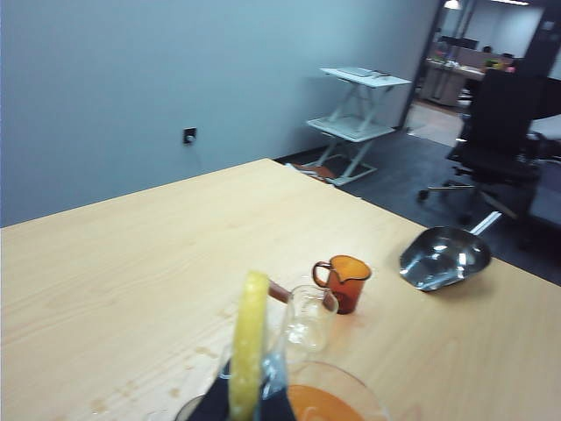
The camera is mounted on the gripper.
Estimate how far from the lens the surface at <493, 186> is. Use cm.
317.8 cm
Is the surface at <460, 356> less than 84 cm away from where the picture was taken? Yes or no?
Yes
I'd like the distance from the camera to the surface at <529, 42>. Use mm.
4250 mm
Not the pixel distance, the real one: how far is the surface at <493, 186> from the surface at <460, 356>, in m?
3.039 m
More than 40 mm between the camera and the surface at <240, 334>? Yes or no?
Yes
